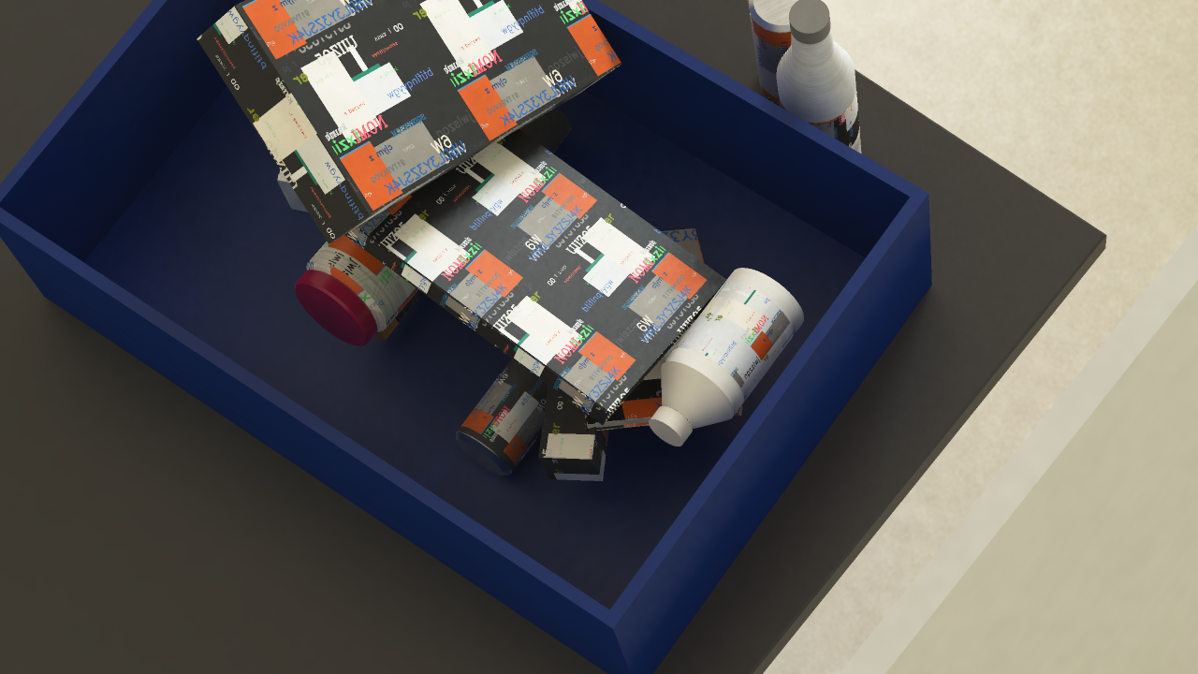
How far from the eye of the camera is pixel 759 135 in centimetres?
225.5

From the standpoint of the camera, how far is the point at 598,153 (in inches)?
94.39

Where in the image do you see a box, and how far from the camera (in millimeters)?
[396,87], 2125 millimeters

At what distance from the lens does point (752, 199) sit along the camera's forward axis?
2.37 meters

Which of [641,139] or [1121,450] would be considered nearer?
[1121,450]

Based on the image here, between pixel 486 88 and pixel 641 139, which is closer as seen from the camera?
pixel 486 88

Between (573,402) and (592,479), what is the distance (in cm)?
12.1

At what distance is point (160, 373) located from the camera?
236.9 centimetres

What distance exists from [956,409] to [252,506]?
55.5cm

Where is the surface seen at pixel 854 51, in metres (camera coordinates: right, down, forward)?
(0.281, -0.314, 3.251)

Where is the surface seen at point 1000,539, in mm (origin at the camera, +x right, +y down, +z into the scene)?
(226, 114, 1657)

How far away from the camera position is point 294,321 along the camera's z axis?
7.783 ft

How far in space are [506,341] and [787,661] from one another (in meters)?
0.97

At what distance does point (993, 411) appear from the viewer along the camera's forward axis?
307.2cm

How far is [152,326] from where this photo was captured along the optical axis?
221.1 cm

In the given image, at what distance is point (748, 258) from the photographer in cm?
234.6

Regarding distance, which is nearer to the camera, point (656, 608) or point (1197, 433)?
point (1197, 433)

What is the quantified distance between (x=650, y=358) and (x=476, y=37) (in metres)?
0.27
